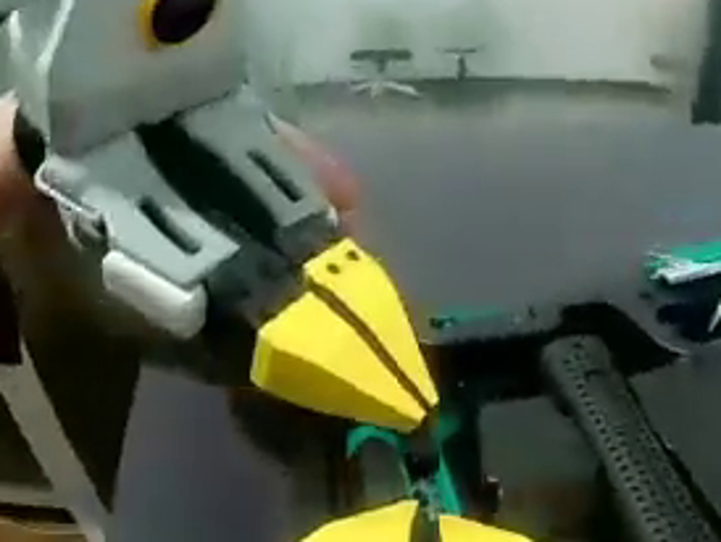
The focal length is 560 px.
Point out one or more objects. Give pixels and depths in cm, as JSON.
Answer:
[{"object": "black ribbed hammer handle", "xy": [651, 474], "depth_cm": 12.9}]

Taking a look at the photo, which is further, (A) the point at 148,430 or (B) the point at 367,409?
(A) the point at 148,430

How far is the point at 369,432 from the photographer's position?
0.148m

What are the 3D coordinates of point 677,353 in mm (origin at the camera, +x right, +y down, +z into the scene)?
(111, 30, 173)

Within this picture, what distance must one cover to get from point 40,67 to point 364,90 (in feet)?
2.000

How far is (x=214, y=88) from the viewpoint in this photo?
179 mm

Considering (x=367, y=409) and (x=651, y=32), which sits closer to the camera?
(x=367, y=409)

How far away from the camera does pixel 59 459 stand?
32.30 inches

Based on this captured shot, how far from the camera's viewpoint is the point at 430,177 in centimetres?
45.4

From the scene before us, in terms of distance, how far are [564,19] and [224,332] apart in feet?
2.271

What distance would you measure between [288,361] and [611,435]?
93mm

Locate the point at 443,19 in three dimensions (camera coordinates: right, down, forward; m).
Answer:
(0.099, -0.323, 0.657)

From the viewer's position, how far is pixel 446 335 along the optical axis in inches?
7.68

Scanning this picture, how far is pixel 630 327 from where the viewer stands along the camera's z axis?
7.50 inches

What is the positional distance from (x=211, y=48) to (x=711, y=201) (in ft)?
1.286

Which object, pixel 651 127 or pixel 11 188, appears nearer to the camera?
pixel 11 188

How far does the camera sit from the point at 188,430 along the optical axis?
0.208 m

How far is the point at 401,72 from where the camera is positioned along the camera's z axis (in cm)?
69.3
